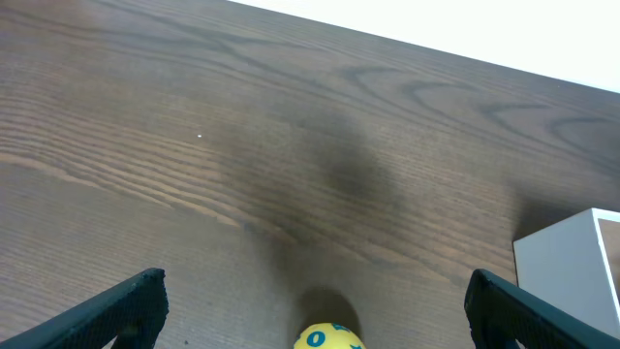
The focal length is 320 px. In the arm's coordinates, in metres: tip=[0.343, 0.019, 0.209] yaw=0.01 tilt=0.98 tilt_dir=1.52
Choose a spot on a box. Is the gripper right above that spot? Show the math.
Box: pixel (572, 262)
Where the gripper would land: (287, 331)
Offset right in the image ~ 0.241 m
Offset up in the image ~ 0.054 m
Image right, in the arm's axes = (cos(yaw), sin(yaw)) = (cos(0.01), sin(0.01)) = (1.000, 0.010)
Image up, in the arm's axes = (-sin(yaw), cos(yaw)) = (-0.010, 1.000)
Move = offset right * image right + offset up * image up = 0.241 * (1.000, 0.010) + 0.054 * (-0.010, 1.000) = (0.240, 0.056) m
New position = tip + move = (0.343, 0.019) + (0.240, 0.056) = (0.583, 0.075) m
Length of the move = sqrt(0.240**2 + 0.056**2) = 0.246 m
Lined up (within 0.02 m)? 0.246 >= 0.02, so no
